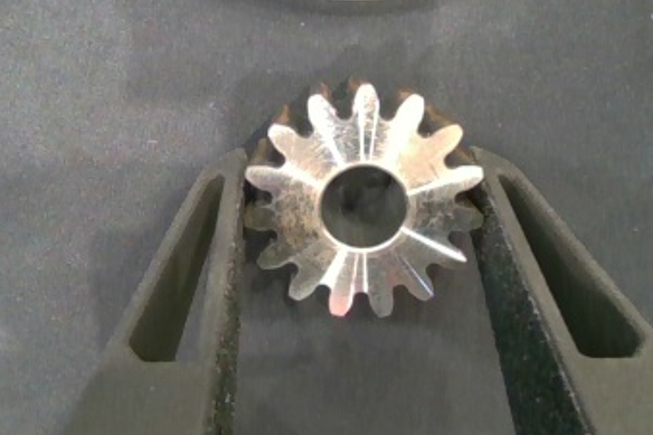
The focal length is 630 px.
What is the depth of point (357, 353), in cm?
14.2
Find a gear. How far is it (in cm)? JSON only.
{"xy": [363, 158], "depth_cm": 10.9}
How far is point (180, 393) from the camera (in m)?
0.071
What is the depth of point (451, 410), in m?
0.146
